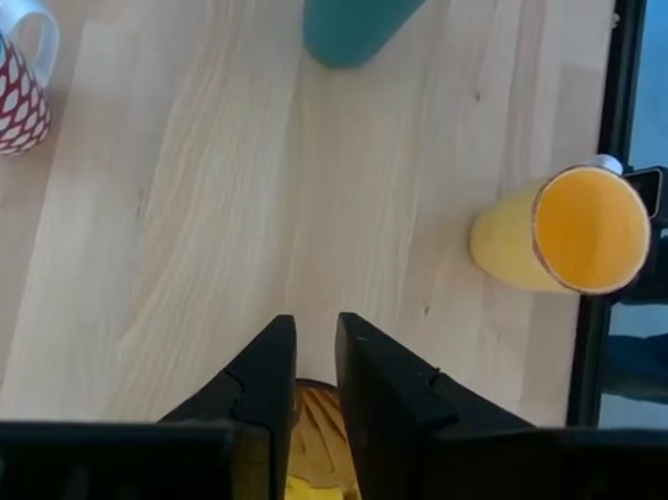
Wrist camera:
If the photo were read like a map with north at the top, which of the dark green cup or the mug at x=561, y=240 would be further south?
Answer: The mug
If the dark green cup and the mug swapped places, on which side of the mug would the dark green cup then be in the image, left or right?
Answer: Right
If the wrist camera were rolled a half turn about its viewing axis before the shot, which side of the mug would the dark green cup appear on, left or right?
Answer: Right
